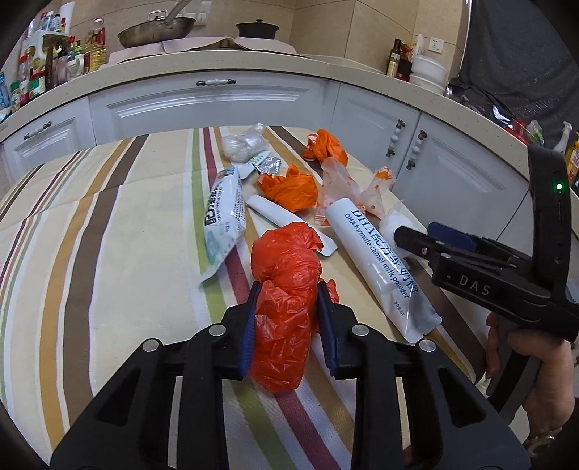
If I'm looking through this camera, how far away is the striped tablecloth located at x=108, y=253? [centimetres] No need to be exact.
15 centimetres
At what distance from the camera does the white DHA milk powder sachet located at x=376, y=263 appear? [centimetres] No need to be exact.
16 centimetres
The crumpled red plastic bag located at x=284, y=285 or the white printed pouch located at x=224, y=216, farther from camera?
The white printed pouch
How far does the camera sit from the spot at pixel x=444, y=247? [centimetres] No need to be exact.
12 centimetres
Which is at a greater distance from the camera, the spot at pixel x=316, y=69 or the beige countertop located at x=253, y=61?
The spot at pixel x=316, y=69
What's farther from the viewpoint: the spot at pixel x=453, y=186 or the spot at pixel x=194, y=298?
The spot at pixel x=453, y=186
